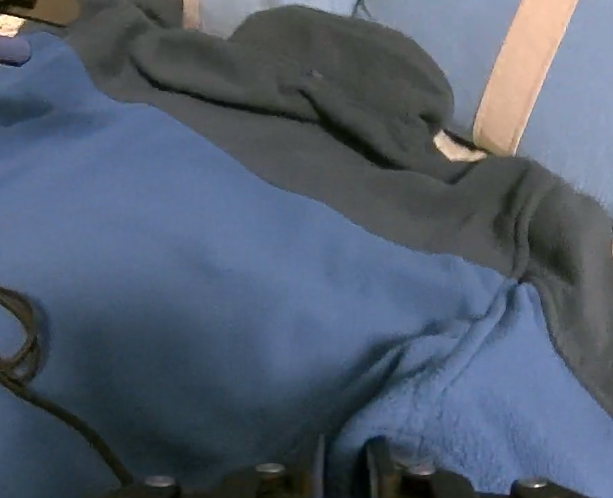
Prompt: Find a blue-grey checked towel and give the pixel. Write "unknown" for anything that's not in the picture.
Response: unknown

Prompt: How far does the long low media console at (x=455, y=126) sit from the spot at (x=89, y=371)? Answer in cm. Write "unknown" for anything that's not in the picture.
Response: unknown

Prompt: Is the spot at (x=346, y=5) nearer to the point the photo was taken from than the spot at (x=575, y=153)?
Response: No

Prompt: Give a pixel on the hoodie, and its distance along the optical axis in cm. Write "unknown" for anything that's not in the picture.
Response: (x=179, y=243), 26.3 centimetres

